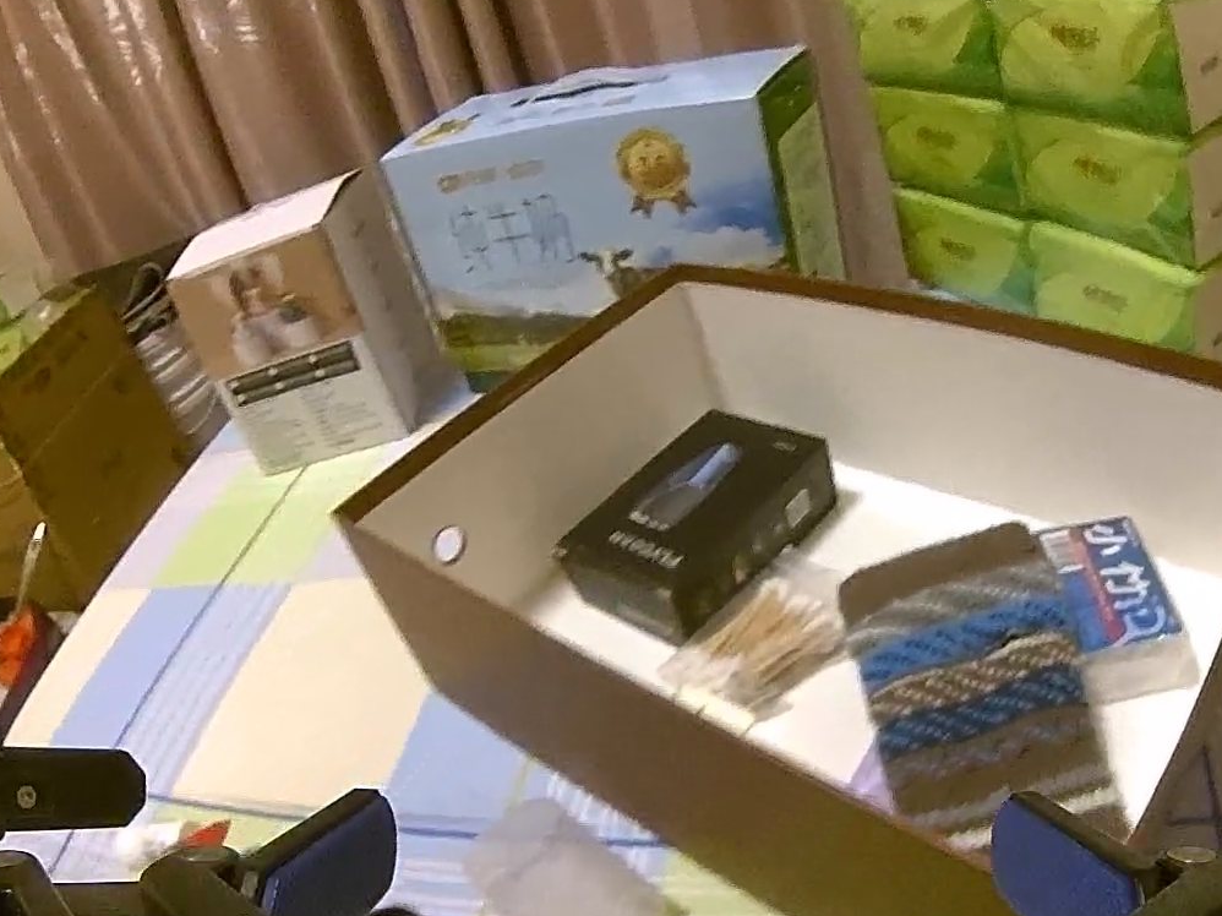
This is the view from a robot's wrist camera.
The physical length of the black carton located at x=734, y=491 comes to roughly 137 mm.
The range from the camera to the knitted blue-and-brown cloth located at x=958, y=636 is 346 mm.
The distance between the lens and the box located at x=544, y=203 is 543 mm.
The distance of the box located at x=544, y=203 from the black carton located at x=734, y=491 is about 246 mm.
